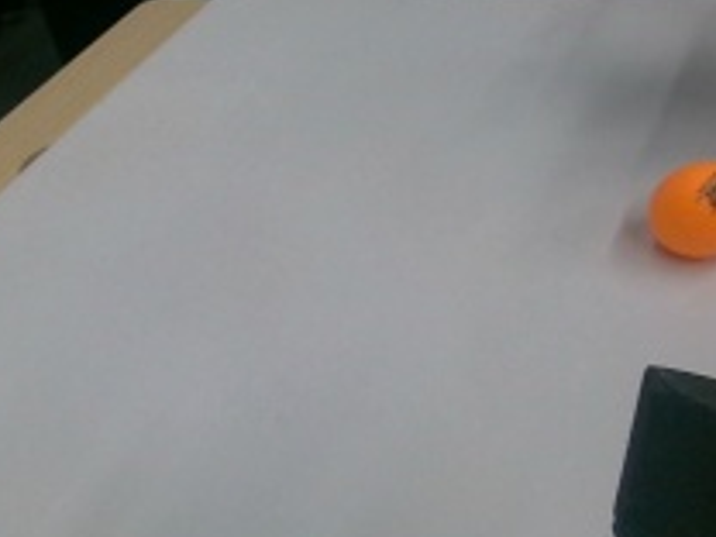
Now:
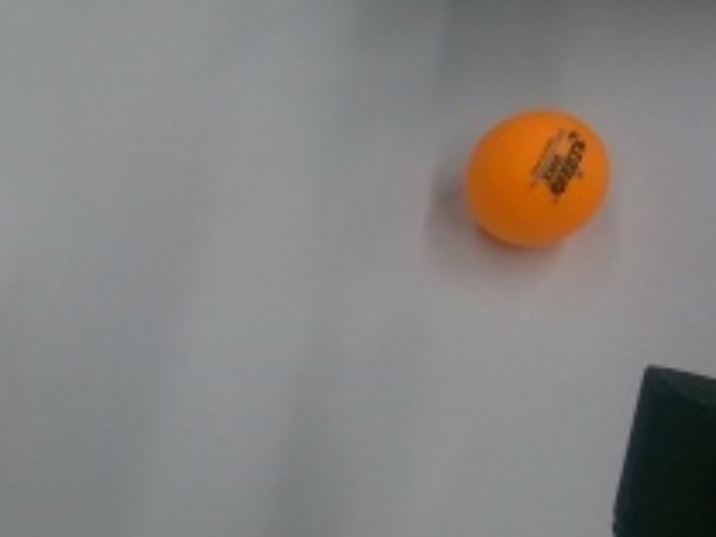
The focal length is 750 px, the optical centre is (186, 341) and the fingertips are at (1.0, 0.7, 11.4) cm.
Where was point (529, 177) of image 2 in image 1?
[696, 194]
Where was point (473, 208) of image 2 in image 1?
[652, 227]
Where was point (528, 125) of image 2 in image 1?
[699, 166]
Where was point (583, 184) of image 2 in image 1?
out of view
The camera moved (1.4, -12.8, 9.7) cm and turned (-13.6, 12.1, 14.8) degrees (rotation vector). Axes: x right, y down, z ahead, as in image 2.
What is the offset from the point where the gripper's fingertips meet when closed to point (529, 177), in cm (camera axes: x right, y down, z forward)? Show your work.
Match in image 1: (696, 194)
Lens distortion: small
Corrected for the turn = (696, 194) rotated by (13.6, -12.1, -14.8) degrees = (453, -83)
Parallax in y = -83 - 177 = -260 px
Pixels from centre = -83 - 341 = -424 px
Depth = (focal length * move down - pixels from centre * move ahead) / parallax = (750 * (-12.8) - (-424) * 9.7) / (-260) = (-9600 - (-4112.8)) / (-260) = -5487.2 / (-260) = 21.1 cm
Right of the camera = (x - centre x) * depth / focal length = (529 - 186) * 21.1 / 750 = 9.6 cm
Down from the camera = (y - centre y) * depth / focal length = (177 - 341) * 21.1 / 750 = -4.6 cm
From the fingertips = (right, down, depth) - fingertips = (9.6, -4.6, 21.1) - (1.0, 0.7, 11.4) = (8.6, -5.3, 9.7) cm
Would closing now pinch that exact spot? no
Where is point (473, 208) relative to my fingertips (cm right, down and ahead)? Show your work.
Match in image 1: (652, 227)
Lens distortion: small
Corrected for the turn = (652, 227) rotated by (13.6, -12.1, -14.8) degrees = (419, -40)
Parallax in y = -40 - 208 = -248 px
Pixels from centre = -40 - 341 = -381 px
Depth = (focal length * move down - pixels from centre * move ahead) / parallax = (750 * (-12.8) - (-381) * 9.7) / (-248) = (-9600 - (-3695.7)) / (-248) = -5904.3 / (-248) = 23.8 cm
Right of the camera = (x - centre x) * depth / focal length = (473 - 186) * 23.8 / 750 = 9.1 cm
Down from the camera = (y - centre y) * depth / focal length = (208 - 341) * 23.8 / 750 = -4.2 cm
From the fingertips = (right, down, depth) - fingertips = (9.1, -4.2, 23.8) - (1.0, 0.7, 11.4) = (8.1, -4.9, 12.4) cm
Would closing now pinch that exact spot? no
